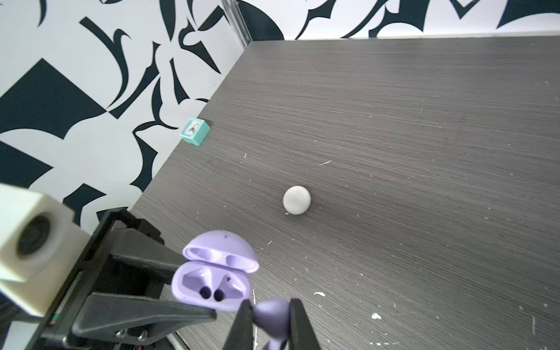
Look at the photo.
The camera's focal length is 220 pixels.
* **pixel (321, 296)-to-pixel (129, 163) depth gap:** 11.1 inches.
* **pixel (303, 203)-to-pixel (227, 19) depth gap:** 14.1 inches.
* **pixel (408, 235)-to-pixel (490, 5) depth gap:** 4.8 inches.
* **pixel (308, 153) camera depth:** 17.8 inches.
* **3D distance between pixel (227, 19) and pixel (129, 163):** 20.9 inches.
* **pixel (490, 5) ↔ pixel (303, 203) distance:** 19.4 inches.
